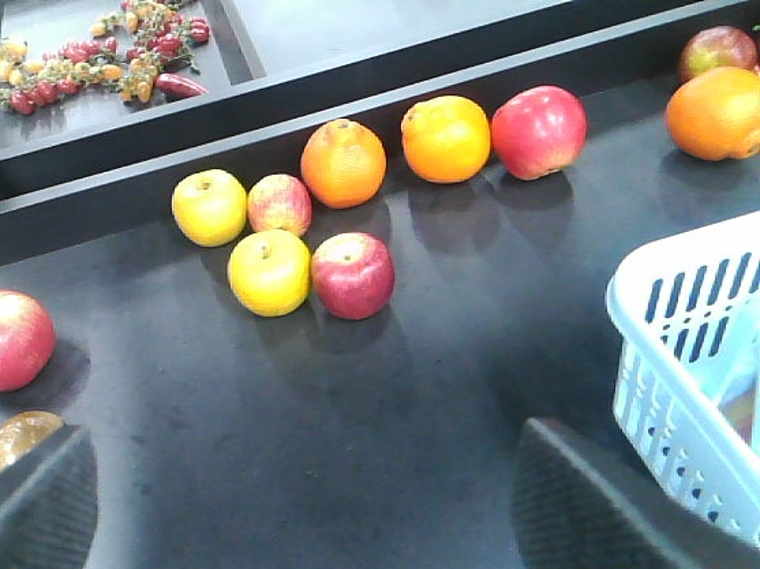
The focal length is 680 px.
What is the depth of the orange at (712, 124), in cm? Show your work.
True size ≈ 8.9 cm
Edges: (712, 70), (712, 160)
Size in the image = 160 − 70 = 90 px
Distance from the camera = focal length × true size / size in the image = 680 × 8.9 / 90 = 67.2 cm
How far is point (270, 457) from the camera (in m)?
0.557
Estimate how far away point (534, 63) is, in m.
0.780
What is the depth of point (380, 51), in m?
0.846
